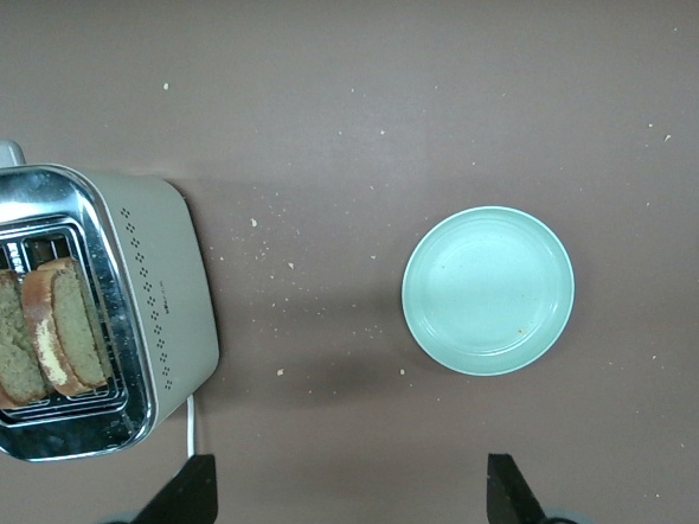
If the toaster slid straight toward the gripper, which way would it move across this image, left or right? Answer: right
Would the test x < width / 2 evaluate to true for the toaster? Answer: yes
